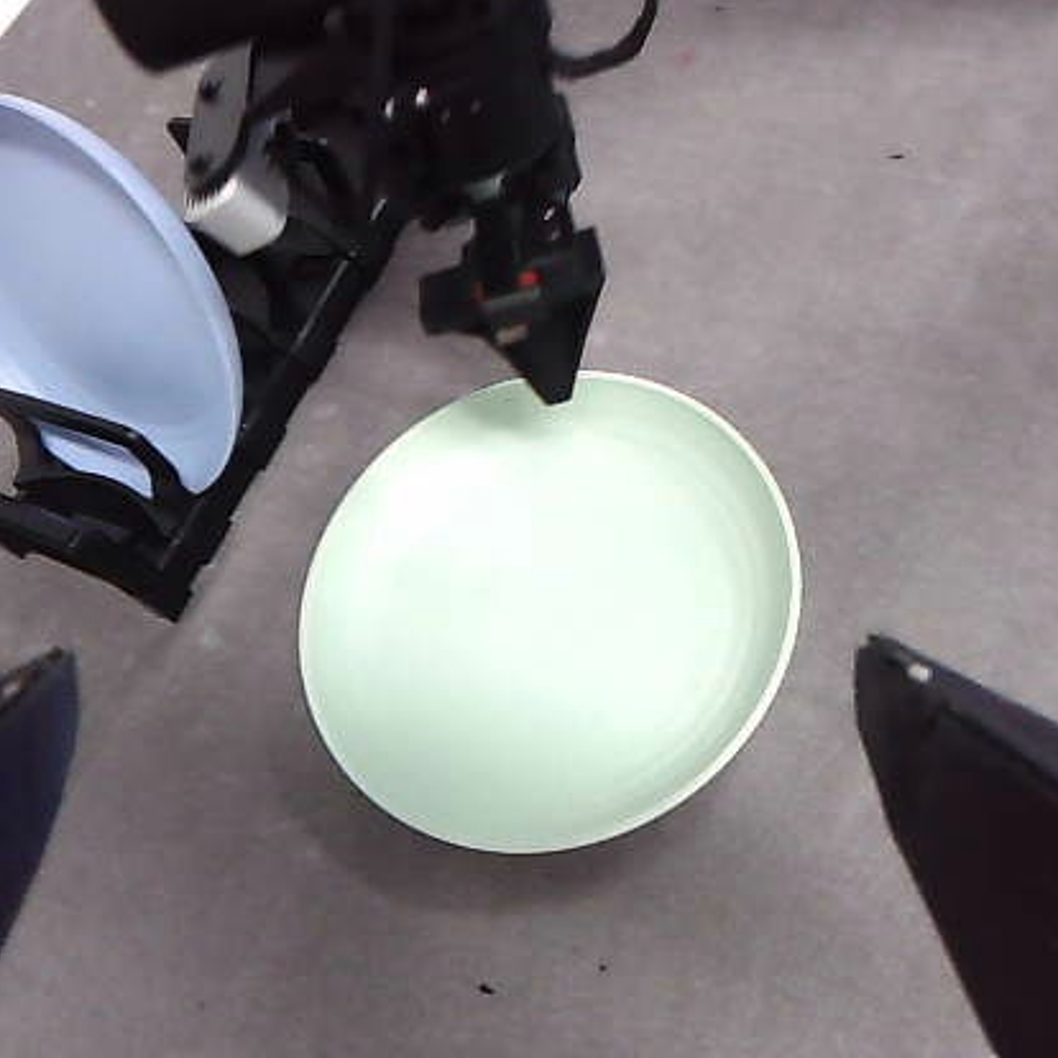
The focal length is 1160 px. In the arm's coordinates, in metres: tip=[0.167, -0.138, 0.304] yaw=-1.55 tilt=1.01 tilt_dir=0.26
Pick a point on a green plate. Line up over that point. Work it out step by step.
Green plate: pixel (555, 591)
Where the gripper would land: (813, 1042)
Offset right in the image ≈ -0.072 m
Offset up in the image ≈ 0.167 m
Image right, in the arm's axes = (cos(yaw), sin(yaw)) = (cos(-1.55), sin(-1.55)) = (0.021, -1.000)
Image up, in the arm's axes = (-sin(yaw), cos(yaw)) = (1.000, 0.021)
Move = offset right · image right + offset up · image up = -0.072 · (0.021, -1.000) + 0.167 · (1.000, 0.021) = (0.165, 0.076) m
Target = tip + move = (0.167, -0.138) + (0.165, 0.076) = (0.332, -0.062) m
Distance to move = √(0.165² + 0.076²) = 0.182 m
Lined up before moving (within 0.02 m)? 0.182 ≥ 0.02, so no
